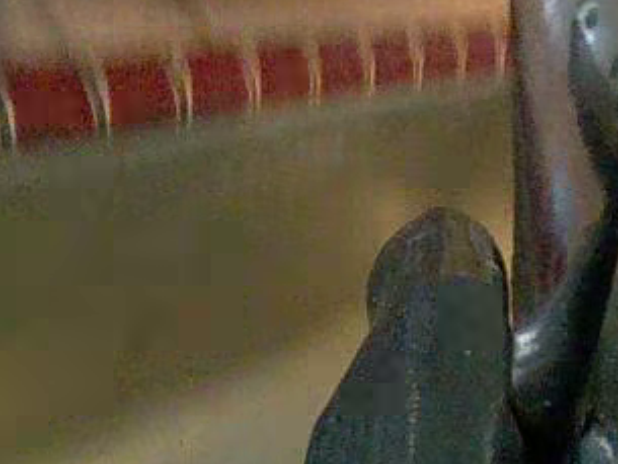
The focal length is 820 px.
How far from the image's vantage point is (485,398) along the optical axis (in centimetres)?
6.2

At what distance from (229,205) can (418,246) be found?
0.150 m

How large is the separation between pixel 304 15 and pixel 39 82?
0.252 ft

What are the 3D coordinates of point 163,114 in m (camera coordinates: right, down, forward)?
(-0.032, -0.027, 0.190)

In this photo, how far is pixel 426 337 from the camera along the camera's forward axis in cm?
6.7

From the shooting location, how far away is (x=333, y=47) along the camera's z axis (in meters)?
0.222

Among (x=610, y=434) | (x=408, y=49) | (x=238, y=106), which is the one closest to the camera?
(x=610, y=434)

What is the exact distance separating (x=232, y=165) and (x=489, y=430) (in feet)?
0.535

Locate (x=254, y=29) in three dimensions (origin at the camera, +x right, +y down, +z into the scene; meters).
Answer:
(-0.013, -0.052, 0.210)

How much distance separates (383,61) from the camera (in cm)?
23.1

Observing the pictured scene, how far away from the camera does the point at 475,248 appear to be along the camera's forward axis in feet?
0.260

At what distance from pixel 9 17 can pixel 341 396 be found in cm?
14.2

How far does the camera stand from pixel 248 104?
8.01 inches

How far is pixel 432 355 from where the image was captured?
0.213ft

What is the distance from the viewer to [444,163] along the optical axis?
0.280m

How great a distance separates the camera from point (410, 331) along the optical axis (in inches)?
2.68

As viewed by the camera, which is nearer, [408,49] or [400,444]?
[400,444]

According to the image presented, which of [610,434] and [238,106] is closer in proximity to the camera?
[610,434]

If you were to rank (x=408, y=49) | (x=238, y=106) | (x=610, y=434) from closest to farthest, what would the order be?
1. (x=610, y=434)
2. (x=238, y=106)
3. (x=408, y=49)

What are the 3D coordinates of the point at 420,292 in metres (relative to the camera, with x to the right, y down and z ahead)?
(0.010, 0.005, 0.073)

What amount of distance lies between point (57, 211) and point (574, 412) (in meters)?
0.150

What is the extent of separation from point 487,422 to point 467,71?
205mm
